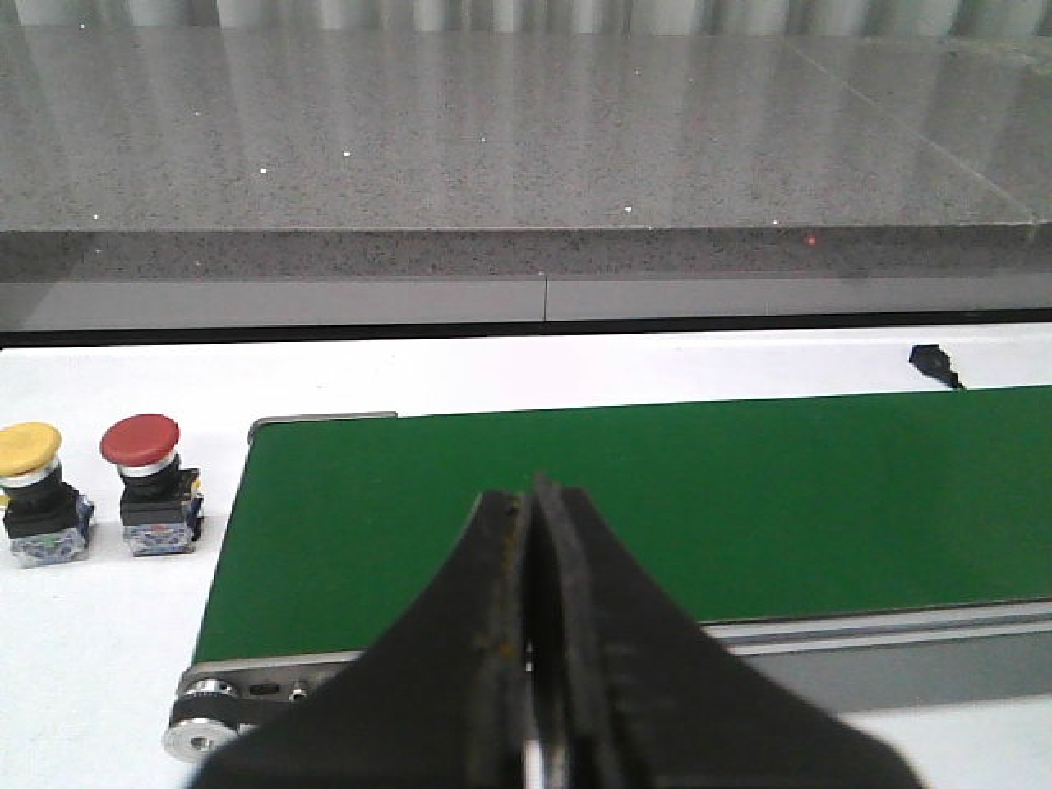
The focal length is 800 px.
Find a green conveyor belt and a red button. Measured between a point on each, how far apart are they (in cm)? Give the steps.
Green conveyor belt: pixel (872, 502), depth: about 40.1 cm
Red button: pixel (140, 439), depth: about 42.1 cm
Difference in the image plane: about 37.2 cm
Depth difference = 42.1 - 40.1 = 2.0 cm
Straight-line distance = sqrt(difference in the image plane^2 + depth difference^2) = sqrt(37.2^2 + 2.0^2) = 37.3 cm
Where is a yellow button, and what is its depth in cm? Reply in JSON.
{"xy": [30, 444], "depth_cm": 41.6}
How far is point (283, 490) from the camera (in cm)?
40.1
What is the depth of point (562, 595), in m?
0.09
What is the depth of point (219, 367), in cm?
60.3
